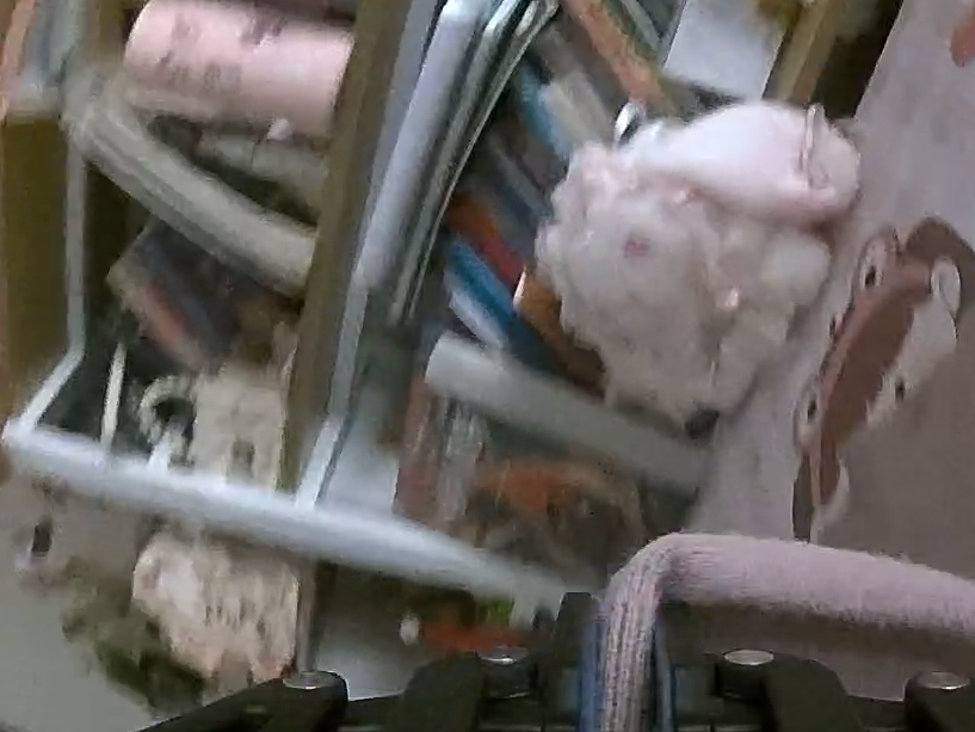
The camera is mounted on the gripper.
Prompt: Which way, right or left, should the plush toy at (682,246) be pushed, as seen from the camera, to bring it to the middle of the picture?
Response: left

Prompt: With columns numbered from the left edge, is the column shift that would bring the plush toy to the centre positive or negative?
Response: negative

